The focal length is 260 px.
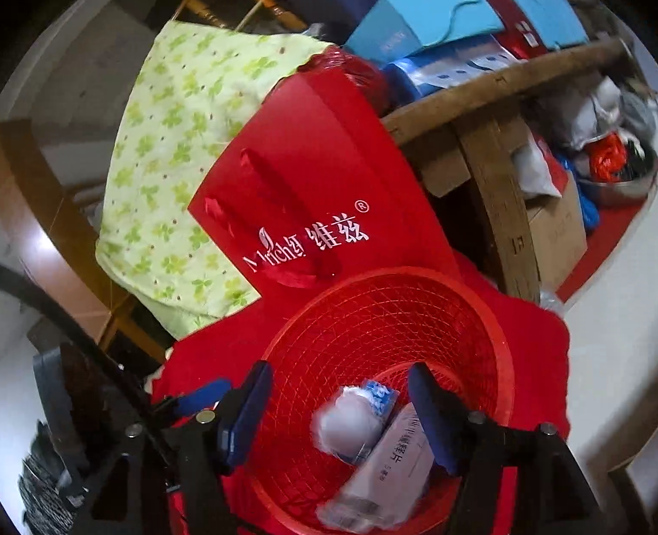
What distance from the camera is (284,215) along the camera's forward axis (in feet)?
0.897

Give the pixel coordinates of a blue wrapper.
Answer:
(354, 420)

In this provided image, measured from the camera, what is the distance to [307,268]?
33.1cm

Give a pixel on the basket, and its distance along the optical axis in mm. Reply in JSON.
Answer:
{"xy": [389, 326], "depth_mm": 269}

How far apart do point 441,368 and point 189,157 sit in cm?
117.5

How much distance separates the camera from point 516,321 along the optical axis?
278 millimetres

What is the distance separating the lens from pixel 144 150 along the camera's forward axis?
35.97 inches

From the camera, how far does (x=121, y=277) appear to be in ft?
3.339

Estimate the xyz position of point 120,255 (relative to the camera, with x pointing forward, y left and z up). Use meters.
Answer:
(1.049, 1.084, 0.096)

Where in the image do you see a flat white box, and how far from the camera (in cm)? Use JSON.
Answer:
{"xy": [392, 463], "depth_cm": 14.8}

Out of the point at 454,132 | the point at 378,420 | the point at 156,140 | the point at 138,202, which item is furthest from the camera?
the point at 138,202

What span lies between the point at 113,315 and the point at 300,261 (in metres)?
1.230

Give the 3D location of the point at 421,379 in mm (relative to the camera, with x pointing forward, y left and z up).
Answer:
(94, -37, -45)

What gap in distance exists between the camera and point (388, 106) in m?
0.357

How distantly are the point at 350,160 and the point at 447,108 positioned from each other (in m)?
0.207

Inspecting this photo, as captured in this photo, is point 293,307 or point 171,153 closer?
point 293,307

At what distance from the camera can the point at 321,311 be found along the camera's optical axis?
0.271 meters

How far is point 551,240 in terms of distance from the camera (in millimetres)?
484

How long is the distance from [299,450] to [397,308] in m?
0.189

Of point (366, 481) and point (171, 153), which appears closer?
point (366, 481)
